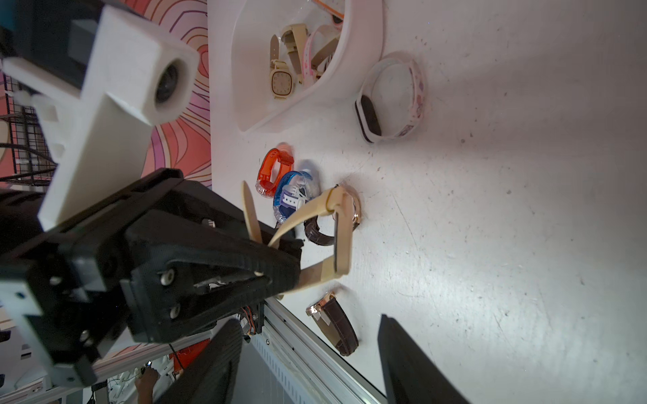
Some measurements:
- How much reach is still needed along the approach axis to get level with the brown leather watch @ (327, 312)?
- 11.7 centimeters
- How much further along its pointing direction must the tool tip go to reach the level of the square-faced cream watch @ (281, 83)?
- 30.3 centimeters
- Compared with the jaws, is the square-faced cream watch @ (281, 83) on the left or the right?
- left
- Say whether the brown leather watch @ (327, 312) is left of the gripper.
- no
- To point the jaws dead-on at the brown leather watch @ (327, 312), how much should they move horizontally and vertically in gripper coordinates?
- right by 1.3 centimeters, then down by 13.4 centimeters
